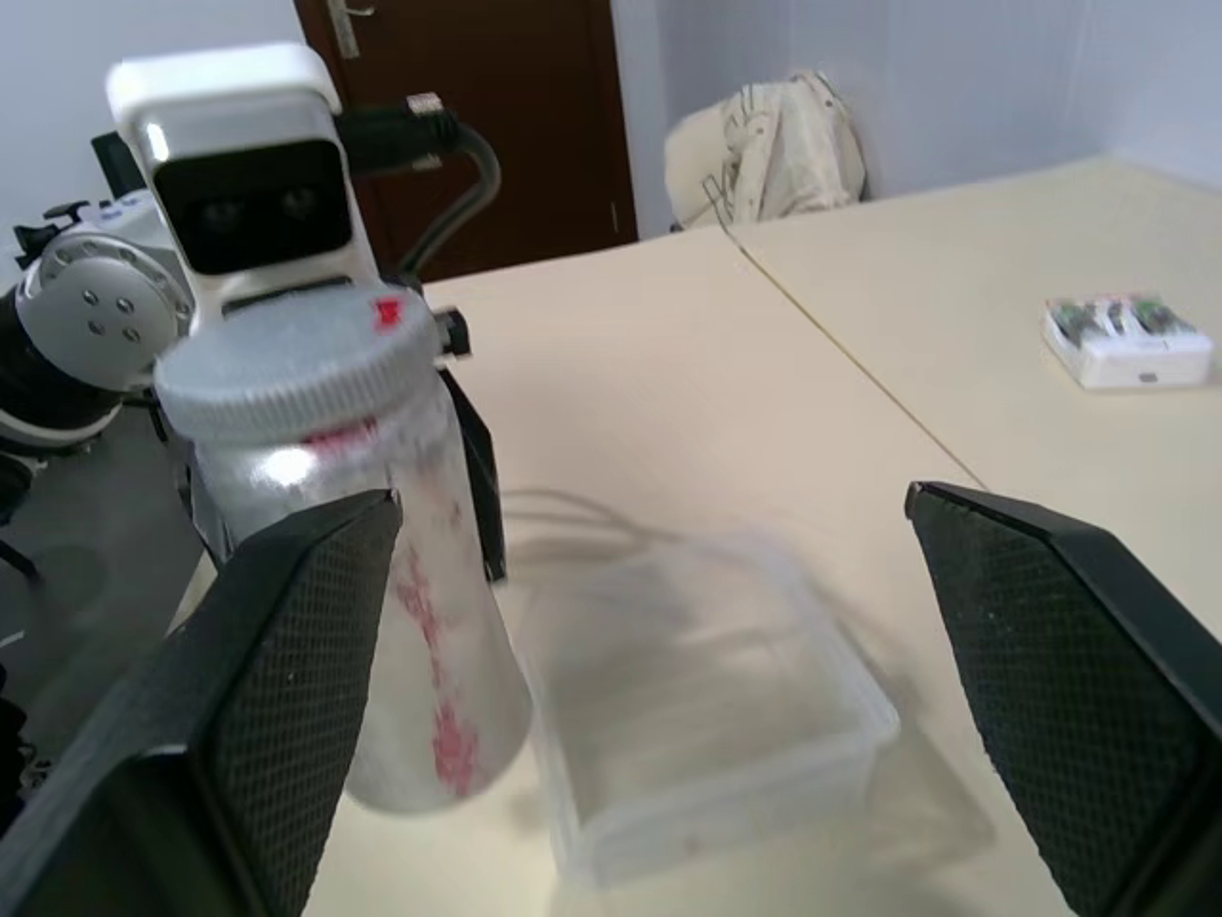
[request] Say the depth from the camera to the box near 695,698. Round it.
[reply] 28 centimeters
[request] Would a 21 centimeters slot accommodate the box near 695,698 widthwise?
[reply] yes
